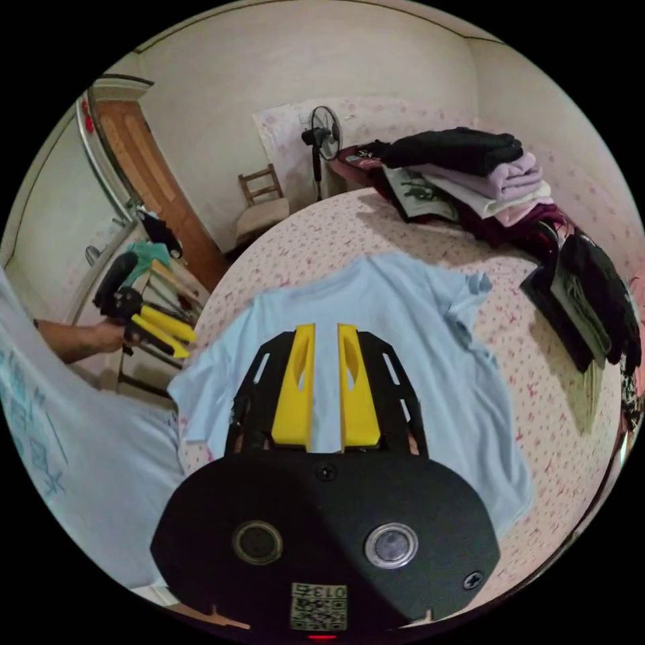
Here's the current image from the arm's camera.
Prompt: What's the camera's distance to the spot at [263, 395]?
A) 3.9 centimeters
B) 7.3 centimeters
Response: B

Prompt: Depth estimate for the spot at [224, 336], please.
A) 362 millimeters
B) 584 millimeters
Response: A

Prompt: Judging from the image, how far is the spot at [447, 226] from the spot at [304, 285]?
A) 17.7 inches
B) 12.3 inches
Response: A

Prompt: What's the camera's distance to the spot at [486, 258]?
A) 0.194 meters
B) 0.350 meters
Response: B

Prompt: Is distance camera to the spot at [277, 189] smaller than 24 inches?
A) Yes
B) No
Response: B

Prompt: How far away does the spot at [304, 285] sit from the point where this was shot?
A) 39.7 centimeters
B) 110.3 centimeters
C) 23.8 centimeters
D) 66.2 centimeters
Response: A

